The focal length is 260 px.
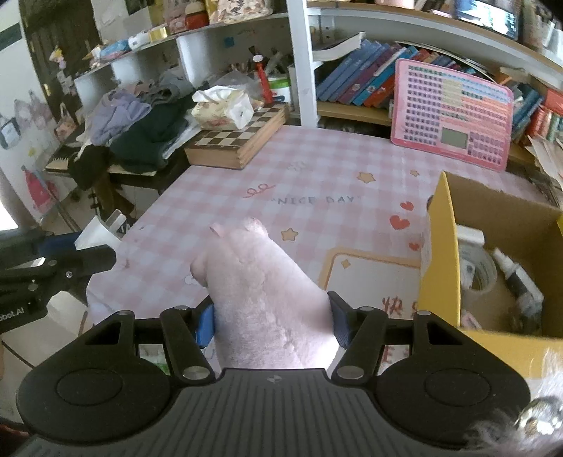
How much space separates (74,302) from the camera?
3.976 ft

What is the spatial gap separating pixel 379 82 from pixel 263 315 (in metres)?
0.67

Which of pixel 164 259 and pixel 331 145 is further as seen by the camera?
pixel 331 145

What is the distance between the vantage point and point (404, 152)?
523mm

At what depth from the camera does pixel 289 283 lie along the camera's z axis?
0.12m

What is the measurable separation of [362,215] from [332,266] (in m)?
0.11

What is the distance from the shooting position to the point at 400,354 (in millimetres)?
249

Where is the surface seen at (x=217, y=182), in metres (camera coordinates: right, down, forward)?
(-0.109, -0.104, 0.518)

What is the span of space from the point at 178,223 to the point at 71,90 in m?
1.90

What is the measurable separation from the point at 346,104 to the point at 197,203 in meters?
0.48

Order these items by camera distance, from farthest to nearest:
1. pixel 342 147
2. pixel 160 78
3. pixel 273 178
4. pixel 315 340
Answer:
pixel 160 78 > pixel 342 147 > pixel 273 178 > pixel 315 340

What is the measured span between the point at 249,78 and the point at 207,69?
10.20 inches

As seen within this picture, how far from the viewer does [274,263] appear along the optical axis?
12.2 cm

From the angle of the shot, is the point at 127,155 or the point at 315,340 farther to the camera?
the point at 127,155

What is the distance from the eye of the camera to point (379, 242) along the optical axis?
36.5 cm

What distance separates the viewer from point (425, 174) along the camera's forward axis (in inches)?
18.16

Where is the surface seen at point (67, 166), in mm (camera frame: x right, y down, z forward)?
(-791, -262, 760)

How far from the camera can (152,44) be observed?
2.152ft

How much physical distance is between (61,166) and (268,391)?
45.84 inches

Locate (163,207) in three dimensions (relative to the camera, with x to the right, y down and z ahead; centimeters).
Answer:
(-21.4, -5.1, 48.6)

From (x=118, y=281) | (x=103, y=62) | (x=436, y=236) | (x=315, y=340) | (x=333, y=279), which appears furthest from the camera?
(x=103, y=62)

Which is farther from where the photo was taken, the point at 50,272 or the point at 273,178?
the point at 273,178

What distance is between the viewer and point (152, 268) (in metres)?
0.38
